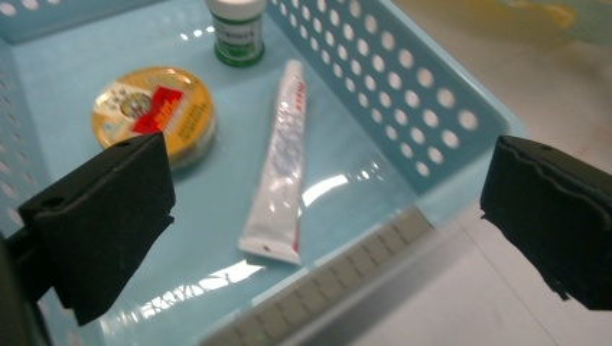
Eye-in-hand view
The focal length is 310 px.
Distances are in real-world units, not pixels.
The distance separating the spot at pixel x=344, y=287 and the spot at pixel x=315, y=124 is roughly 14.3 cm.
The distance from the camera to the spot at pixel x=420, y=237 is 10.6 cm.
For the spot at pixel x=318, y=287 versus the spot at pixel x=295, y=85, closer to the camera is the spot at pixel x=318, y=287.
